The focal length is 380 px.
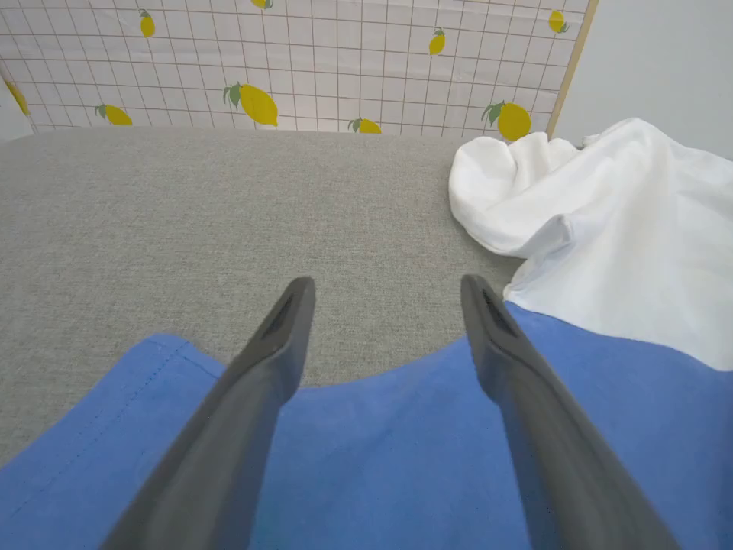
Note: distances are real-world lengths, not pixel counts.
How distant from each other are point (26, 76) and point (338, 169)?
96.8cm

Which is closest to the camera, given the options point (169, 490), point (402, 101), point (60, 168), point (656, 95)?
point (169, 490)

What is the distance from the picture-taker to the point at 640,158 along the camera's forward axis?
29.7 centimetres

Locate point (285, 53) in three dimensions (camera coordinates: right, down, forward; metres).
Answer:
(-0.170, -0.468, 0.768)

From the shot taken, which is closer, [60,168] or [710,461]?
[710,461]

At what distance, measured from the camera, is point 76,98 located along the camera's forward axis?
84.0 centimetres

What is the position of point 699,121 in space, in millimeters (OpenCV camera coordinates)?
(946, -436, 986)

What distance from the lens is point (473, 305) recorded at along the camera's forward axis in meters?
0.094

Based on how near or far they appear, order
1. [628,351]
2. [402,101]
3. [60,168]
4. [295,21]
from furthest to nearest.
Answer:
1. [402,101]
2. [295,21]
3. [60,168]
4. [628,351]

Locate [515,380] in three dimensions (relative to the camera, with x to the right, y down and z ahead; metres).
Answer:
(0.030, 0.021, 0.074)

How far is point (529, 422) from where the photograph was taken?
6.7cm

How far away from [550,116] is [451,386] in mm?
882

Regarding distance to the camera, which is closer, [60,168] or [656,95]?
[60,168]

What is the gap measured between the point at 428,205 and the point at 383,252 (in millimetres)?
65

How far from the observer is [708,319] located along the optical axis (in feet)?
0.625

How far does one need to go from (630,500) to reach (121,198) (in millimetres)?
315

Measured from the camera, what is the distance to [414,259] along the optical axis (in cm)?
22.2

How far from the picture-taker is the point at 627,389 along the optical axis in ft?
0.528

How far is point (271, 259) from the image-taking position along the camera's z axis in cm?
21.9

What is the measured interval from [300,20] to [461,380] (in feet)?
2.667

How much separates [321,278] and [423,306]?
5.8 cm

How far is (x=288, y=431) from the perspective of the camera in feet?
0.487

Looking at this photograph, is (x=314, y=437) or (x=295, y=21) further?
(x=295, y=21)
